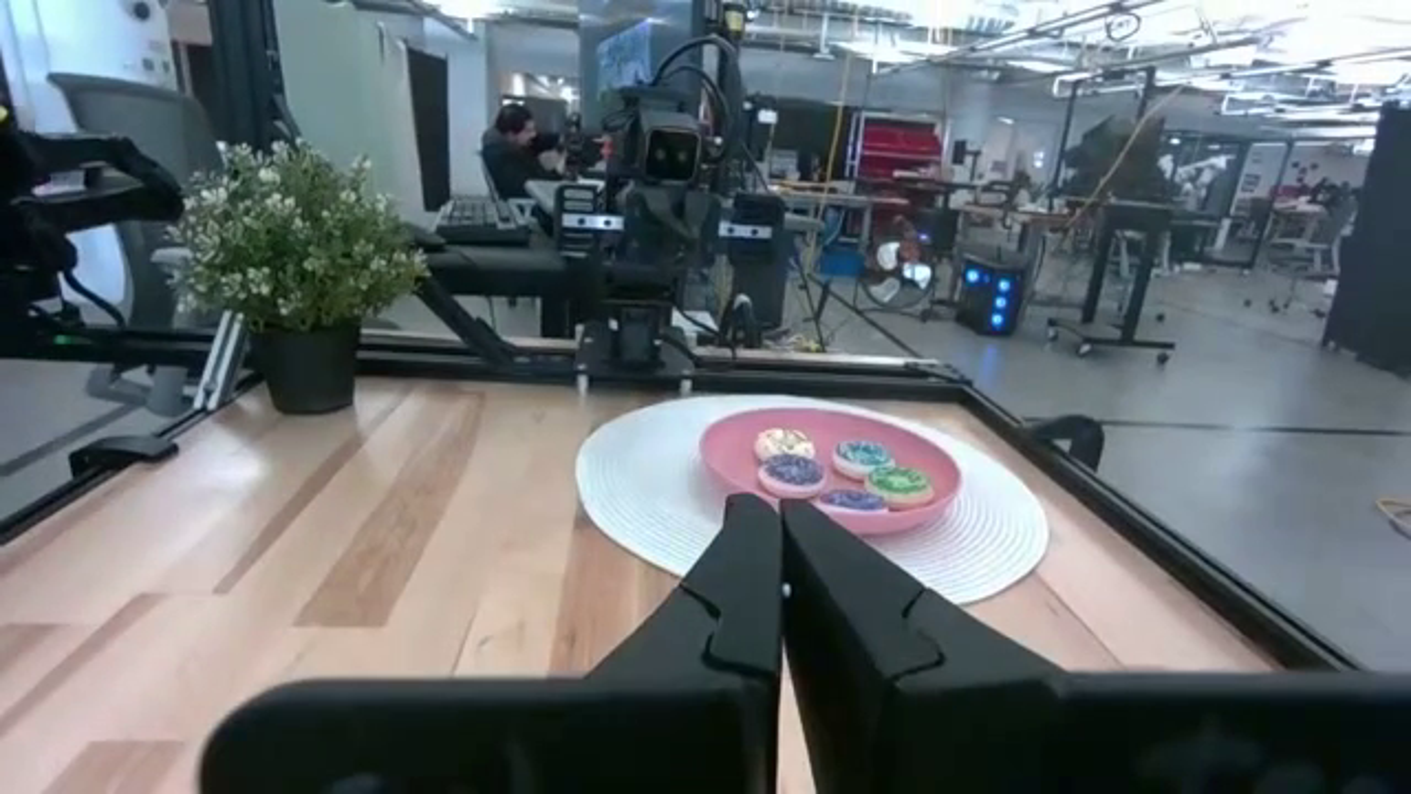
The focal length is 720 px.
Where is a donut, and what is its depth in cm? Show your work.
Pixel: (790, 473)
Opposite edges: (759, 476), (823, 476)
Apparent span = 823 - 759 = 64 px
Real span ≈ 4.9 cm
Distance = focal length * real span / apparent span = 720 * 4.9 / 64 = 55.1 cm
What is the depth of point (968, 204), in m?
3.994
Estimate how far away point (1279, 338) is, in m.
3.761
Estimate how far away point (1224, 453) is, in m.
2.887
